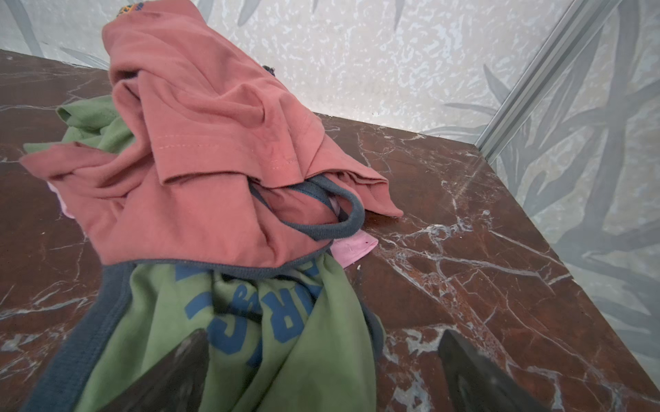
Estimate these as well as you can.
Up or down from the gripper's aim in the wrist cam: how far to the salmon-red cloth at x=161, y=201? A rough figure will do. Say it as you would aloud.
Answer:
Four centimetres up
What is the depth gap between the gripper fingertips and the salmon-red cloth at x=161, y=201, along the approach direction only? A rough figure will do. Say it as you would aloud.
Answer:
Five centimetres
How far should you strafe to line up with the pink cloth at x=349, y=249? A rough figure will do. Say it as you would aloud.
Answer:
Three centimetres to the right
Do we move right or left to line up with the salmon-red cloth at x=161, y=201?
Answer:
Left
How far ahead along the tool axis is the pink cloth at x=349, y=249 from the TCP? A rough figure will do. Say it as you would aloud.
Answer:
Twelve centimetres
